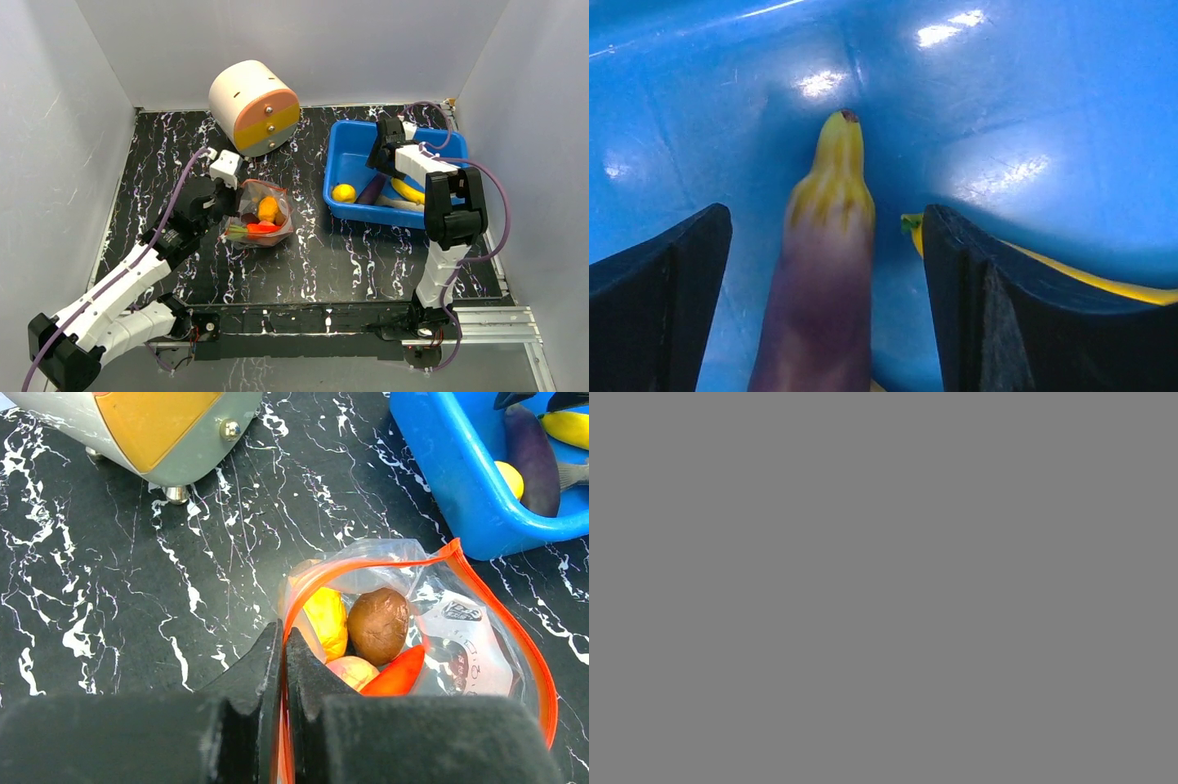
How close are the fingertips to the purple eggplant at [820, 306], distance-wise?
About 0.029 meters.
